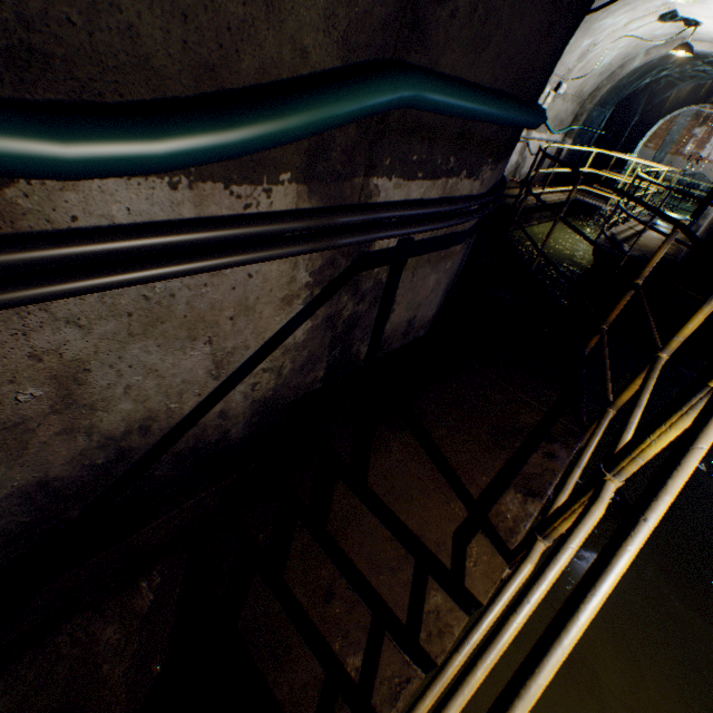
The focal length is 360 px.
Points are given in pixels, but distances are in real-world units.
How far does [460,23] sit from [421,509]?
2119 mm

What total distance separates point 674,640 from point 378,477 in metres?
2.58

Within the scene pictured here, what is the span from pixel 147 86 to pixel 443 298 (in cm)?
269

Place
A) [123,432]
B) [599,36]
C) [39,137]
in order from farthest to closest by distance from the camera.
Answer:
[599,36]
[123,432]
[39,137]

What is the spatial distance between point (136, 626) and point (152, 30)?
7.55 ft

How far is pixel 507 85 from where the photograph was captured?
72.7 inches

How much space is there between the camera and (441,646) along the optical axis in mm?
1518

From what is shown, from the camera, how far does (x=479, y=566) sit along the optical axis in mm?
1644

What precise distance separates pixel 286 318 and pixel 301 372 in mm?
458

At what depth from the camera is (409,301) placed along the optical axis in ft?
8.33

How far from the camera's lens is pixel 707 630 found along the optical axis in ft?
8.55

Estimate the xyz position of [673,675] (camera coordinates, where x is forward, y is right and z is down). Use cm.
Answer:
(233, 208, 209)

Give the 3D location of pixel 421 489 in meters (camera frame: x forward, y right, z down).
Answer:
(1.90, 0.35, 0.71)

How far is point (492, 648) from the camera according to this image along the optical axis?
3.38 ft

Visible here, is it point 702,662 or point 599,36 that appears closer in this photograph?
point 702,662

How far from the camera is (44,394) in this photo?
115 centimetres

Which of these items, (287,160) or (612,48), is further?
(612,48)

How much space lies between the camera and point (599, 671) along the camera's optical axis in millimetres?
2273

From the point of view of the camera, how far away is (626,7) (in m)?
7.00

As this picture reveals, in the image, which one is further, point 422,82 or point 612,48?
point 612,48

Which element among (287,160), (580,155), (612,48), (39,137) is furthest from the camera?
(580,155)

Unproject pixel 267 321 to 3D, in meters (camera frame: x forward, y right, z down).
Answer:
(1.66, -0.41, -0.16)

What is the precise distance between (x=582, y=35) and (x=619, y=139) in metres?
10.4
